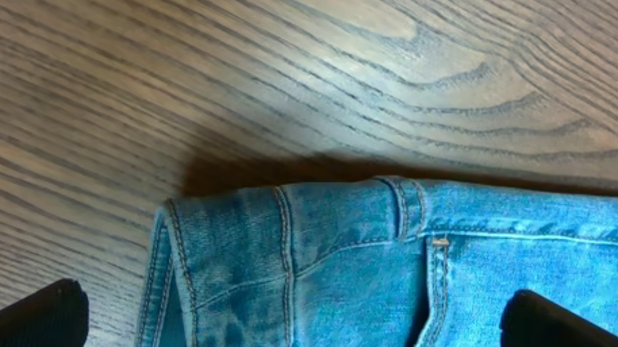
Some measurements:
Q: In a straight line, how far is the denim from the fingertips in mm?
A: Roughly 91 mm
